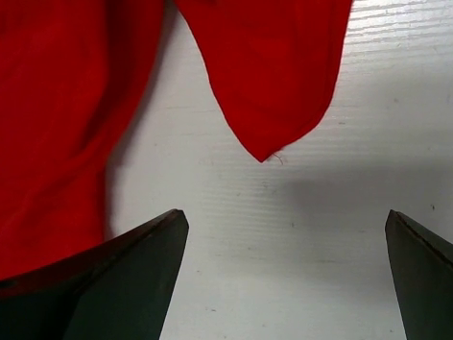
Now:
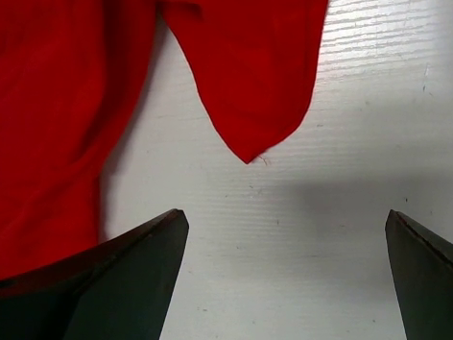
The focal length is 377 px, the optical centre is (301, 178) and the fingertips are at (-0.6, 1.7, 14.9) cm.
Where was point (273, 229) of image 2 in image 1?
[287, 231]
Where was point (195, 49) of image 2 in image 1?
[207, 37]
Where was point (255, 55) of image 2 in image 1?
[273, 45]
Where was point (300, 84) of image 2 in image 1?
[321, 77]
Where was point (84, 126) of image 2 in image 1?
[87, 117]
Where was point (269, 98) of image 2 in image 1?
[286, 93]
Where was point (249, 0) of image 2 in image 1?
out of view
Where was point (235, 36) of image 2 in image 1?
[252, 23]
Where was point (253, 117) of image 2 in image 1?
[269, 113]
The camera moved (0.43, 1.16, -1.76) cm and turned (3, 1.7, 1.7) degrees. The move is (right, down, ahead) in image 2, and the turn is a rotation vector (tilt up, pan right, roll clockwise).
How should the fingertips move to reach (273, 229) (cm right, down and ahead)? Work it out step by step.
Match in image 1: (287, 231)
Lens distortion: small
Without the rotation = (287, 231) rotated by (-3, -1.7, -1.7) degrees = (277, 252)
Parallax in y = 252 - 229 = 23 px
Pixels from centre = 252 - 178 = 74 px
Depth = (focal length * move down - pixels from centre * move ahead) / parallax = (377 * 1.16 - 74 * (-1.76)) / 23 = (437.32 - (-130.24)) / 23 = 567.56 / 23 = 24.7 cm
Right of the camera = (x - centre x) * depth / focal length = (273 - 301) * 24.7 / 377 = -1.8 cm
Down from the camera = (y - centre y) * depth / focal length = (229 - 178) * 24.7 / 377 = 3.3 cm
Offset = (right, down, depth) - fingertips = (-1.8, 3.3, 24.7) - (-0.6, 1.7, 14.9) = (-1.2, 1.6, 9.8) cm
Would closing now pinch that exact spot? no
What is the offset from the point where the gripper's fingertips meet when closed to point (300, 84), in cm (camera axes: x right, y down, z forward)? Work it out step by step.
Match in image 1: (321, 77)
Lens distortion: small
Without the rotation = (321, 77) rotated by (-3, -1.7, -1.7) degrees = (307, 98)
Parallax in y = 98 - 84 = 14 px
Pixels from centre = 98 - 178 = -80 px
Depth = (focal length * move down - pixels from centre * move ahead) / parallax = (377 * 1.16 - (-80) * (-1.76)) / 14 = (437.32 - 140.8) / 14 = 296.52 / 14 = 21.2 cm
Right of the camera = (x - centre x) * depth / focal length = (300 - 301) * 21.2 / 377 = -0.1 cm
Down from the camera = (y - centre y) * depth / focal length = (84 - 178) * 21.2 / 377 = -5.3 cm
Offset = (right, down, depth) - fingertips = (-0.1, -5.3, 21.2) - (-0.6, 1.7, 14.9) = (0.5, -7.0, 6.3) cm
Would closing now pinch that exact spot? no
